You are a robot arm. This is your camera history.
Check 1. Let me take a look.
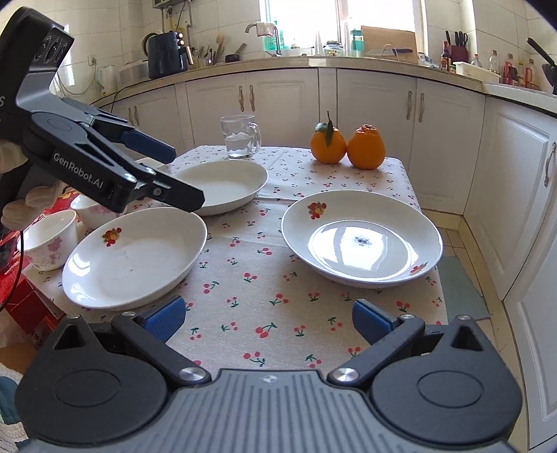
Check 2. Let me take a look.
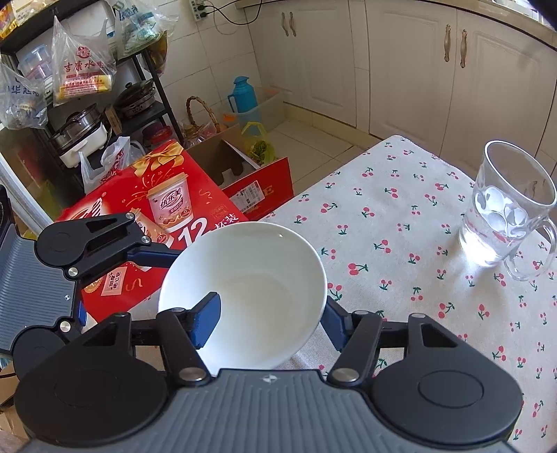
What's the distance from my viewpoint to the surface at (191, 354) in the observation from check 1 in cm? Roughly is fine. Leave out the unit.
18
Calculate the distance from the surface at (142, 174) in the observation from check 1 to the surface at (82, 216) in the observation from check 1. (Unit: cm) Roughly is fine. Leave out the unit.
27
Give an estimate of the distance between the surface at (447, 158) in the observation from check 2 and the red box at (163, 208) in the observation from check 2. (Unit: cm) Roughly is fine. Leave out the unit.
101
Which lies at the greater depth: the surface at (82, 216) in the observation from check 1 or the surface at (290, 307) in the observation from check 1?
surface at (82, 216) in the observation from check 1
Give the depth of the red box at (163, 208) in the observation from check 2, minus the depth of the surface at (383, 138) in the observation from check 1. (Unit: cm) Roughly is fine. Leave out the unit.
-73
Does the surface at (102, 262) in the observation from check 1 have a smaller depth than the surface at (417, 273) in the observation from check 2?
No
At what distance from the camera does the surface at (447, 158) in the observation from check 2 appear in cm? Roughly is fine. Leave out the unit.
81
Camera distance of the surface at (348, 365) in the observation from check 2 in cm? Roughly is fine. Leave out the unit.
6
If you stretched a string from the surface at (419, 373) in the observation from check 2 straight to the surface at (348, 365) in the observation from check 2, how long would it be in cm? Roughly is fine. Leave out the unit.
2
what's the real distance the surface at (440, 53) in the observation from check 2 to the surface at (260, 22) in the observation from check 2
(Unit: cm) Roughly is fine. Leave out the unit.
102
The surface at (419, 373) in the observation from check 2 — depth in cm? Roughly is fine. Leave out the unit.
5
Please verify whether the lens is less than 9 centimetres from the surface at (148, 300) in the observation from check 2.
No
